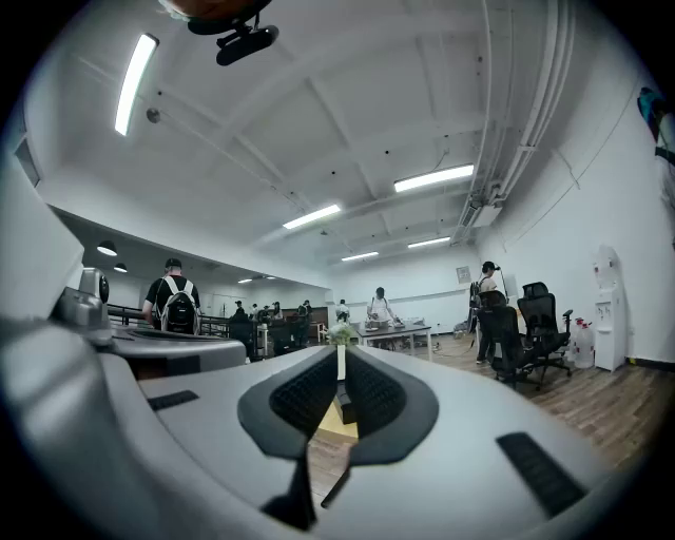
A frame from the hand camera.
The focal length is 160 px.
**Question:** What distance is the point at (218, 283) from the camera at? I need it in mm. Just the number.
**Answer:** 4586

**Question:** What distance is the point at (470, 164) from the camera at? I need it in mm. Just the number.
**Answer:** 1584

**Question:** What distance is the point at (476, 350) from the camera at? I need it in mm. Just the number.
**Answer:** 2538

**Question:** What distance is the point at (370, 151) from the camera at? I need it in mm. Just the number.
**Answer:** 2358

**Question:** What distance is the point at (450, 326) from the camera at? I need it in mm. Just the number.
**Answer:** 4446

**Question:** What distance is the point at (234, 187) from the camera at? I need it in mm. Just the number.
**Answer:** 2713

